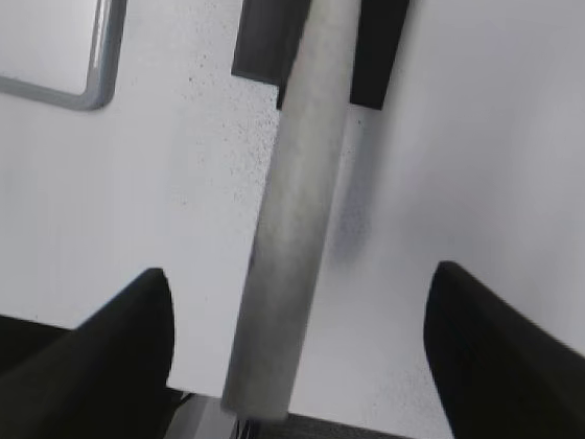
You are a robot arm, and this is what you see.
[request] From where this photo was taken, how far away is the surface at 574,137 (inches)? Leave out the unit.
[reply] 10.3
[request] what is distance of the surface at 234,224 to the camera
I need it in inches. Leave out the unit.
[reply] 11.0
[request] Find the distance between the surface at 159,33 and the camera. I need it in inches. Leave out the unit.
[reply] 9.9
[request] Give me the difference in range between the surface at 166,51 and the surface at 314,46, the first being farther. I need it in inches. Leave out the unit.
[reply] 5.2
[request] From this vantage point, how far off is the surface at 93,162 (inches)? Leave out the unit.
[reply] 10.7
